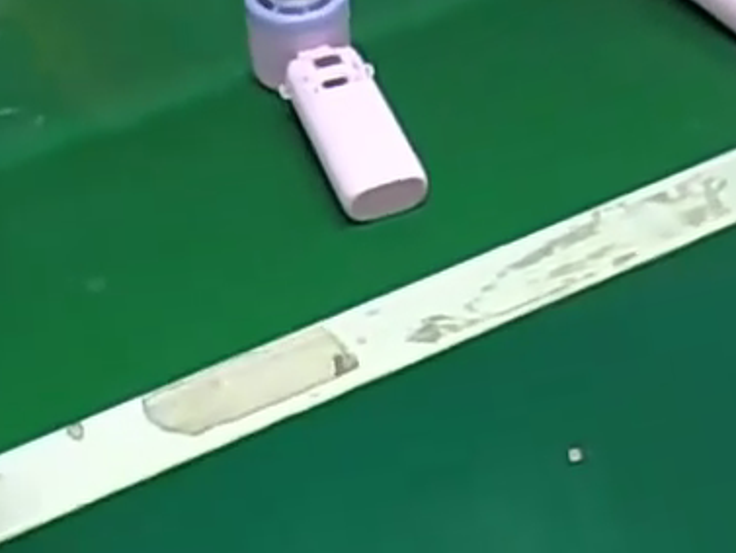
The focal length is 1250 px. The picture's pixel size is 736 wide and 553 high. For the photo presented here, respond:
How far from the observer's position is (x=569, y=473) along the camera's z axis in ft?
1.605

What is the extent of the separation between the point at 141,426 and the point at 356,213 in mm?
149

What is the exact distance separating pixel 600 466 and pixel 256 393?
14.2 centimetres

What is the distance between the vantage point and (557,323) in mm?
544

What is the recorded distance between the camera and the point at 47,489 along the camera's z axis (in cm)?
49.2

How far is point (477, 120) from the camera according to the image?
2.243ft

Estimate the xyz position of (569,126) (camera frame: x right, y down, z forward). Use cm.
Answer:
(10.8, -8.1, 67.5)

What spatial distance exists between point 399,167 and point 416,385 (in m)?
0.121

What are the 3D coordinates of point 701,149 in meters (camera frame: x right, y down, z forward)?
(0.175, -0.067, 0.661)

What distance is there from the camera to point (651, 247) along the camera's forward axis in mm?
565

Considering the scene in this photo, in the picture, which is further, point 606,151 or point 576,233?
point 606,151

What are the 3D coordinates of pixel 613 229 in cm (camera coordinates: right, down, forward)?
(11.2, -2.2, 57.5)

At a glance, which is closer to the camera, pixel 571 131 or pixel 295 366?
pixel 295 366

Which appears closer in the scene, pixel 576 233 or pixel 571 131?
pixel 576 233

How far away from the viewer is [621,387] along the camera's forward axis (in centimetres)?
52.1

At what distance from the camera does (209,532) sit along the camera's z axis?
0.476 meters

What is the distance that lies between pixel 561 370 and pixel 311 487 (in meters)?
0.118

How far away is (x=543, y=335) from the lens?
1.774 ft

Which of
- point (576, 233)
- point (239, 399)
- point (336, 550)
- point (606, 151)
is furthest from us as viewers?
point (606, 151)

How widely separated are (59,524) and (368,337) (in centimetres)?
15.1

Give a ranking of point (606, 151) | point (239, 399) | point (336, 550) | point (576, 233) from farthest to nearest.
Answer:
point (606, 151) > point (576, 233) > point (239, 399) > point (336, 550)

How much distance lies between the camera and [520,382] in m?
0.523

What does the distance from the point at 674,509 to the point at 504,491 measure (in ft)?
0.206
